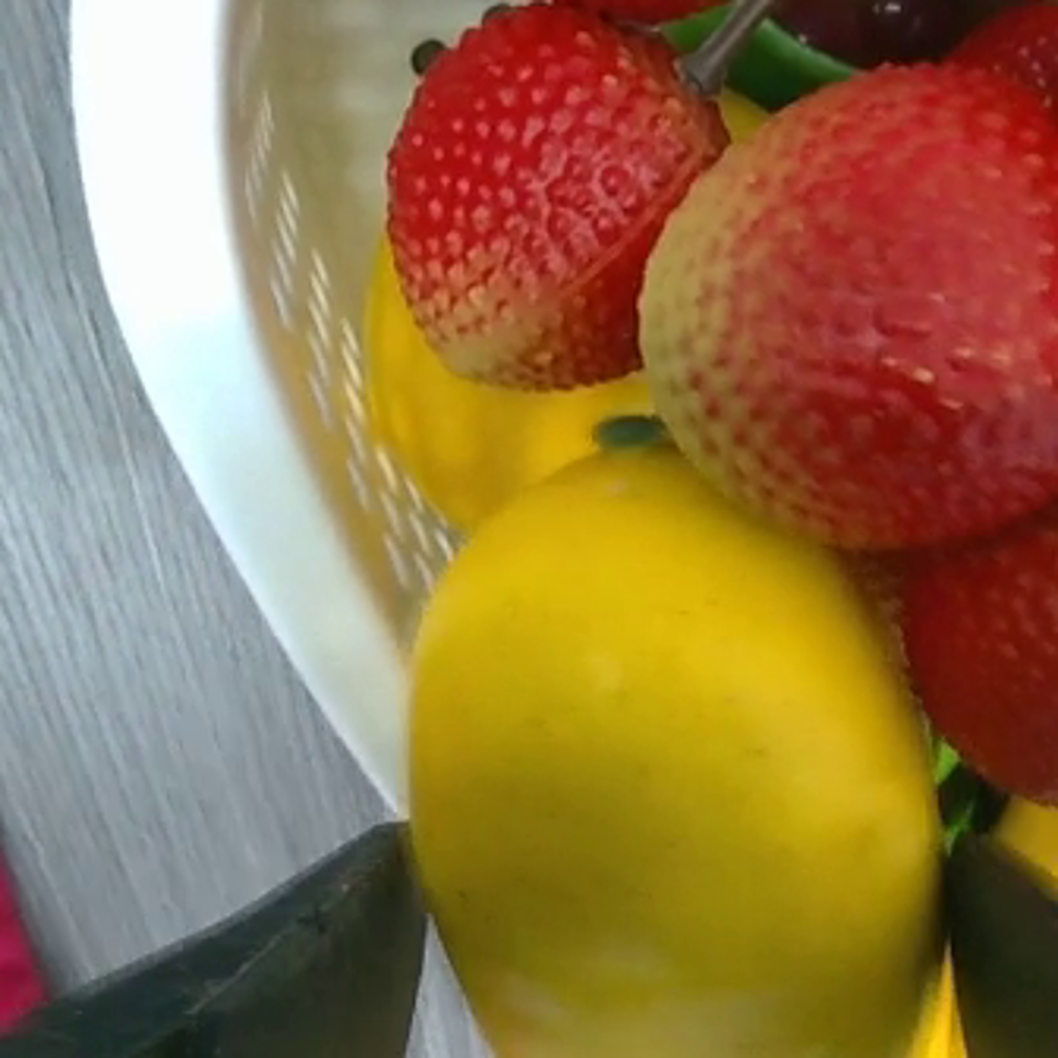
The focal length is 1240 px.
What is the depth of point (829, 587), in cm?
11.6
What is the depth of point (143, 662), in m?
0.221
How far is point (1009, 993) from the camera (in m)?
0.118
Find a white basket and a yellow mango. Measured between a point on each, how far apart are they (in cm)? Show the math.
White basket: at (196, 240), depth ≈ 10.8 cm
Yellow mango: at (669, 776), depth ≈ 11.1 cm
Offset in the image plane ≈ 6.3 cm
Depth offset = 11.1 - 10.8 = 0.3 cm
Distance = √(offset in the image plane² + depth offset²) = √(6.3² + 0.3²) = 6.3 cm
